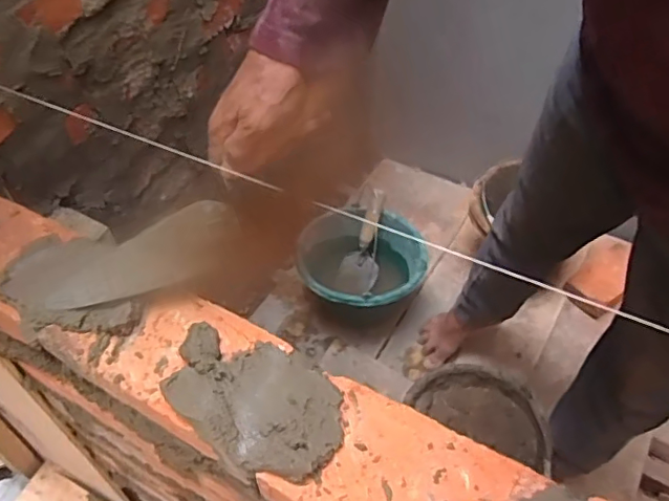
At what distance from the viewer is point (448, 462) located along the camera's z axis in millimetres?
409

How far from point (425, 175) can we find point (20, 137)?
42.92 inches

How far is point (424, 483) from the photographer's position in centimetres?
40.0

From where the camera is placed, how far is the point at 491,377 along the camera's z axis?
1054 millimetres

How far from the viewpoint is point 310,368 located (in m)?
0.458

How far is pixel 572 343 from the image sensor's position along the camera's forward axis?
122.8cm

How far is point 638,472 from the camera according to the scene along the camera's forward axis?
109.2cm

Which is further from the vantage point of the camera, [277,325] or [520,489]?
[277,325]

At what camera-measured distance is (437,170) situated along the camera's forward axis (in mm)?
1592

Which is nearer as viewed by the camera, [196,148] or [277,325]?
[196,148]

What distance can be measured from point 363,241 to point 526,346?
415mm

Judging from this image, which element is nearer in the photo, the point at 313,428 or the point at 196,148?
the point at 313,428

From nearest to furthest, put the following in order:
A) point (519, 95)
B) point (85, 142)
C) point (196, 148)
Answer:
point (85, 142), point (196, 148), point (519, 95)

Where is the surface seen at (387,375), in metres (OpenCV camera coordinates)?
(0.111, 0.263, 1.226)

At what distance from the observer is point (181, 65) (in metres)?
0.870

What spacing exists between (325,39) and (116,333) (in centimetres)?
28.4

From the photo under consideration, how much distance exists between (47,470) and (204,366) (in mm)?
707

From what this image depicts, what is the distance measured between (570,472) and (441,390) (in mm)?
245

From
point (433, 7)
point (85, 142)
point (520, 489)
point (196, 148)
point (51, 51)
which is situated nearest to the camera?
point (520, 489)

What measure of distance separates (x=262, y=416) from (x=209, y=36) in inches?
26.81

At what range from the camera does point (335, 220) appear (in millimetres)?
1313

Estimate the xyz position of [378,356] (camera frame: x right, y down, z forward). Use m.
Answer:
(0.093, 0.229, 1.253)

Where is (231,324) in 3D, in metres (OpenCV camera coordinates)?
(-0.084, 0.060, 0.477)
